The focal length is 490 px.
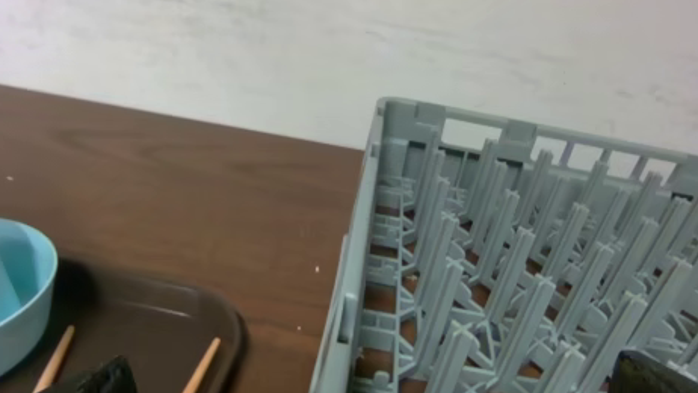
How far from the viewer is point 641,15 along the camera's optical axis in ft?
1.712

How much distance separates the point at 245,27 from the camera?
569 mm

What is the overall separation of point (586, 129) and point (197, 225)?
45.6 centimetres

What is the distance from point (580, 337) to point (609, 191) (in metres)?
0.172

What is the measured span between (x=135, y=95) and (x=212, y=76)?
0.105 meters

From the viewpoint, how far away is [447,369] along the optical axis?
0.769 feet

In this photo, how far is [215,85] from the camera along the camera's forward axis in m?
0.602

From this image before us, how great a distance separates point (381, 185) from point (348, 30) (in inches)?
7.28

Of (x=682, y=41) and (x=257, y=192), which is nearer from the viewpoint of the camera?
(x=257, y=192)

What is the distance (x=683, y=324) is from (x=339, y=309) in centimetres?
32.9

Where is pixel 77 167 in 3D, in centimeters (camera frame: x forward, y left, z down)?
(47.9, 26.1, -2.8)

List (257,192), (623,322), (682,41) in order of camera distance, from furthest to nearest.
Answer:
(682,41), (257,192), (623,322)

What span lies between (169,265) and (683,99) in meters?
0.575

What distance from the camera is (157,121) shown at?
60.0 centimetres

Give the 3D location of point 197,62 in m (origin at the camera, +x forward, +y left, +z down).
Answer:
(0.592, 0.180, -0.158)

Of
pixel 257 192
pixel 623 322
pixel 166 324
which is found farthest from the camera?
pixel 257 192

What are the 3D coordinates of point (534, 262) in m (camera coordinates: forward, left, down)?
(0.444, -0.170, 0.061)

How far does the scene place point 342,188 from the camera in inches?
20.72

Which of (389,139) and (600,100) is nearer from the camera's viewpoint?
(389,139)

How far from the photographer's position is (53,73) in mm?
616

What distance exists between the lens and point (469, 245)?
446 mm

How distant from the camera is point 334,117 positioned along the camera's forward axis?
1.990ft
